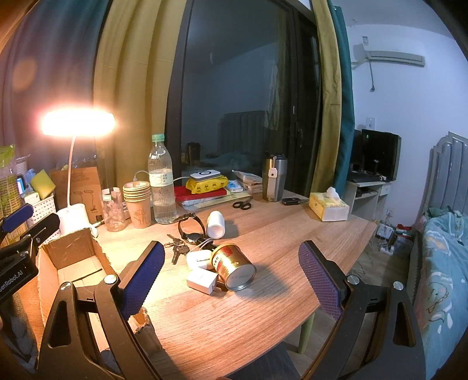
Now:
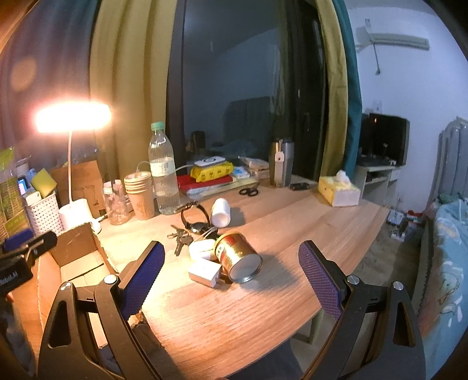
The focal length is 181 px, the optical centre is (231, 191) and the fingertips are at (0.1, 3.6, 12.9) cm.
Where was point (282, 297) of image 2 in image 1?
[275, 304]
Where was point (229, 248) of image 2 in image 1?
[226, 258]
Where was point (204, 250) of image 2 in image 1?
[201, 260]
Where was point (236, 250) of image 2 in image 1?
[232, 260]
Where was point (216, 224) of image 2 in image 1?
[212, 235]
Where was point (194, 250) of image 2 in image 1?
[191, 260]
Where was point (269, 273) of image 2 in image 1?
[262, 282]
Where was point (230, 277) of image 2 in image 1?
[226, 285]
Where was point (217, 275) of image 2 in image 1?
[214, 283]
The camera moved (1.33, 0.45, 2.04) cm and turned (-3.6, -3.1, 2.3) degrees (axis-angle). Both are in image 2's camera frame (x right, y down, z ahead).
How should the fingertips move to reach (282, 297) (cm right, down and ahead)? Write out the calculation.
Same point in image 1: (275, 304)
Lens distortion: too large to triangulate
Depth by eye ≈ 21.3 cm
Right of the camera ≈ 7.2 cm
Down from the camera ≈ 14.9 cm
Offset = (right, down, depth) - fingertips = (7.2, 14.9, 21.3) - (0.1, 3.6, 12.9) = (7.1, 11.3, 8.4) cm
Is that point where the fingertips would close? no
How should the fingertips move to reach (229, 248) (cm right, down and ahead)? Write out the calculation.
Same point in image 1: (226, 258)
Lens distortion: small
Without the rotation = (226, 258) rotated by (3.6, 3.1, -2.3) degrees = (238, 245)
Disparity in x = 238 - 229 = 9 px, too small to triangulate
Depth by eye ≈ 25.0 cm
Right of the camera ≈ -0.2 cm
Down from the camera ≈ 8.1 cm
Offset = (right, down, depth) - fingertips = (-0.2, 8.1, 25.0) - (0.1, 3.6, 12.9) = (-0.3, 4.5, 12.1) cm
Is that point where the fingertips would close? no
